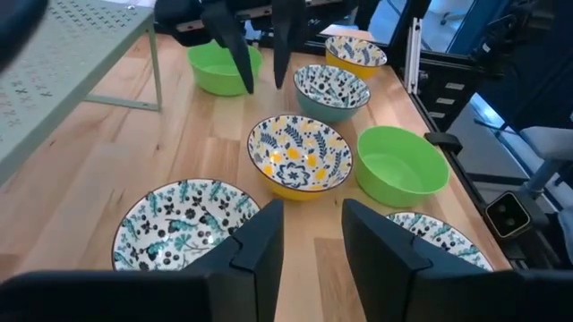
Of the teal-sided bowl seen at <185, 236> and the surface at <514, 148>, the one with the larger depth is the surface at <514, 148>.
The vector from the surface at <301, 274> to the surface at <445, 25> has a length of 167 inches.
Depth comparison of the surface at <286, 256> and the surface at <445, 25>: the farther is the surface at <445, 25>.
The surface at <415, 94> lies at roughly 23 inches from the camera.
